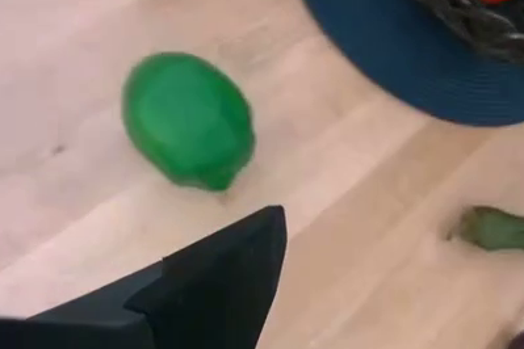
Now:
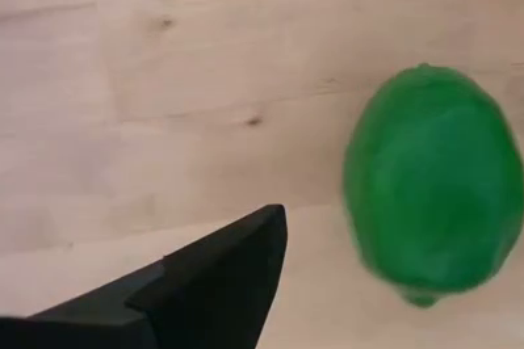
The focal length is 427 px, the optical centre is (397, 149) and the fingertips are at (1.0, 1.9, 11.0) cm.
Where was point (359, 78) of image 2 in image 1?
[116, 90]
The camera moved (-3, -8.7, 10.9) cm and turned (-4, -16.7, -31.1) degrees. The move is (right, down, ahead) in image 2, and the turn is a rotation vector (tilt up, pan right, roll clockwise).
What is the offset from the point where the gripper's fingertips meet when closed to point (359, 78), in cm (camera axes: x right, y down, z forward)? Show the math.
Match in image 1: (116, 90)
Lens distortion: small
Without the rotation = (116, 90) rotated by (4, 16.7, 31.1) degrees = (329, -24)
Disparity in y = -24 − 78 = -102 px
Pixels from centre = -24 − 149 = -173 px
Depth = (focal length × move down − pixels from centre × move ahead) ÷ disparity = (427 × (-8.7) − (-173) × 10.9) ÷ (-102) = (-3714.9 − (-1885.7)) ÷ (-102) = -1829.2 ÷ (-102) = 17.9 cm
Right of the camera = (x − centre x) × depth ÷ focal length = (359 − 397) × 17.9 ÷ 427 = -1.6 cm
Down from the camera = (y − centre y) × depth ÷ focal length = (78 − 149) × 17.9 ÷ 427 = -3.0 cm
From the fingertips = (right, down, depth) − fingertips = (-1.6, -3.0, 17.9) − (1.0, 1.9, 11.0) = (-2.6, -4.9, 6.9) cm
Is that point where the fingertips would close? no
